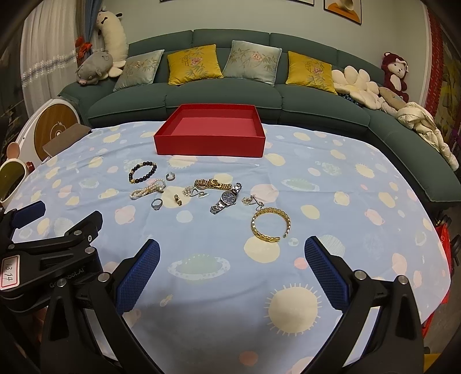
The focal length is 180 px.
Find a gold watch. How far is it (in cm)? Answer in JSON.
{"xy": [211, 183], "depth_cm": 30.1}
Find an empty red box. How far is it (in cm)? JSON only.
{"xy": [210, 144], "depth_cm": 35.8}
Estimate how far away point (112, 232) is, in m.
0.222
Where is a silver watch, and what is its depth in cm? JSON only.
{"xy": [226, 198], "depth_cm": 27.9}
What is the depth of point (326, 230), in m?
0.239
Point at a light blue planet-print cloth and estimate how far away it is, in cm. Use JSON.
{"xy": [345, 201], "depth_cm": 28.4}
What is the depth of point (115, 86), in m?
1.135
